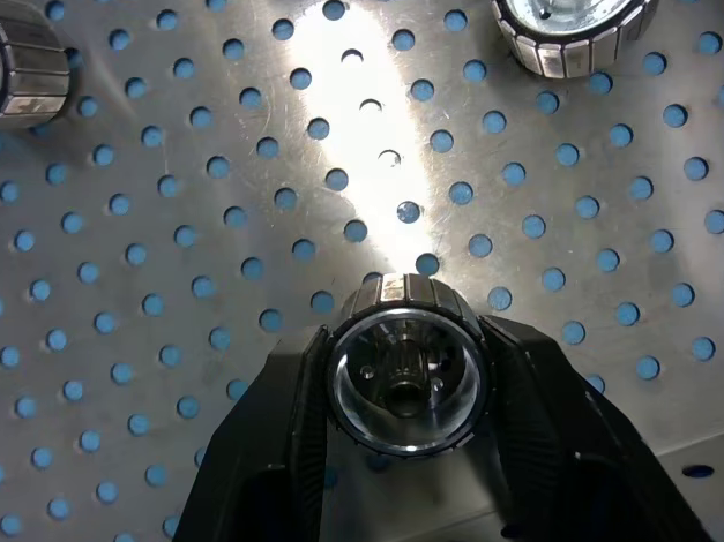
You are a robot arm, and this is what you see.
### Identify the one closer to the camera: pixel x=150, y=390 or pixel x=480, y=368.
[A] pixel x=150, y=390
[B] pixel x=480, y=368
[B]

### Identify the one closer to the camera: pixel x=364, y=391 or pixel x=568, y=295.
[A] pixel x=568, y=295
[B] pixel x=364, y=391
[B]

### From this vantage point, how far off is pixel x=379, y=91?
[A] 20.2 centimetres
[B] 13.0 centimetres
[B]

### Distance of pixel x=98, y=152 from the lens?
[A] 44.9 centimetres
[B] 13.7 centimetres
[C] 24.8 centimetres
[B]

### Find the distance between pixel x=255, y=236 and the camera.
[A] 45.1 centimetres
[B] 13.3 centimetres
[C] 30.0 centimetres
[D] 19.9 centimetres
[B]

